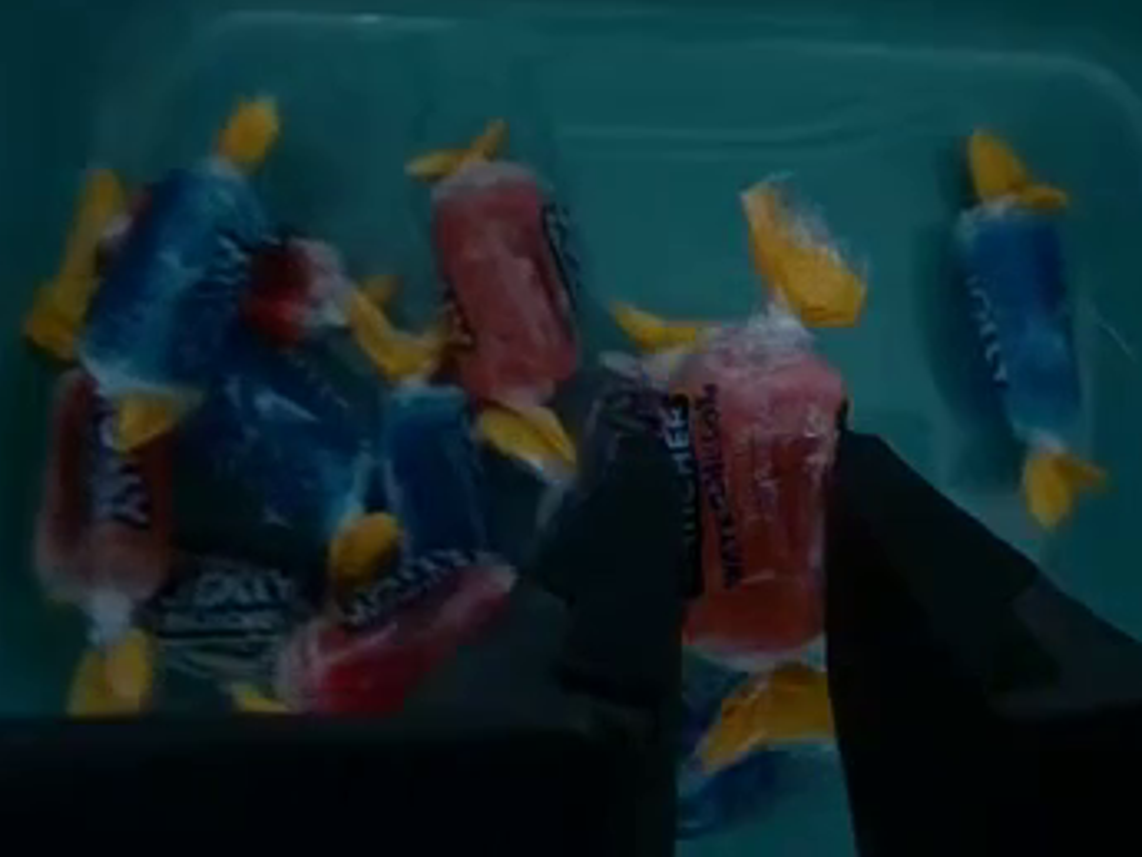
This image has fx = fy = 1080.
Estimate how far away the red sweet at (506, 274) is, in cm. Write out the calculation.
Actual span: about 3.4 cm
Edges: (492, 164), (523, 397)
Span in the image = sqrt((523 - 492)^2 + (397 - 164)^2) = 235 px
Distance from the camera = focal length * actual span / span in the image = 1080 * 3.4 / 235 = 15.6 cm
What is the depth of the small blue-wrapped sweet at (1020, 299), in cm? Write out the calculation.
Actual span: about 5.7 cm
Edges: (998, 141), (1052, 524)
Span in the image = sqrt((1052 - 998)^2 + (524 - 141)^2) = 387 px
Distance from the camera = focal length * actual span / span in the image = 1080 * 5.7 / 387 = 15.9 cm
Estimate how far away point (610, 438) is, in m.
0.151
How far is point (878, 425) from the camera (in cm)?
16.4
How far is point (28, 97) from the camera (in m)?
0.150
